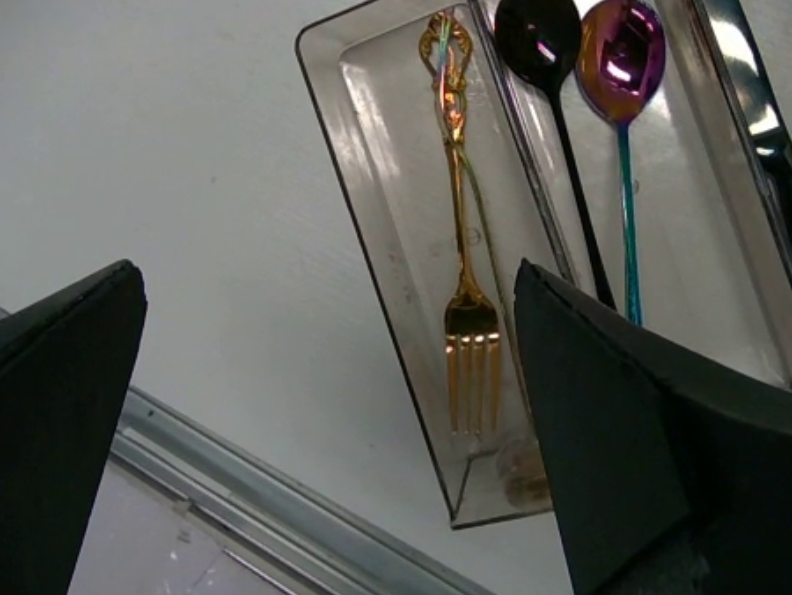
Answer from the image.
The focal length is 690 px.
Which side would I find the purple iridescent spoon at (623,58) on relative to my fingers, left or right? right
Which side would I find the ornate gold fork at (463,279) on relative to my fingers, left or right? right
Which side would I find the dark knife at (771,155) on relative to my fingers, left or right? right
Which side would I find the black spoon at (542,32) on relative to my fingers, left or right? right
Does the TCP fall short of the black spoon at (542,32) after 0.087 metres along its heading? (yes/no) yes
if the hand moves 0.4 metres straight ahead, does it still fall short of the purple iridescent spoon at (623,58)
(yes/no) no
Looking down the gripper's axis, how far ahead of the tips is the dark knife at (771,155) in m? 0.130
Would a 0.08 metres advance of the TCP along its approach vector fall short of the ornate gold fork at (463,279)? (yes/no) yes
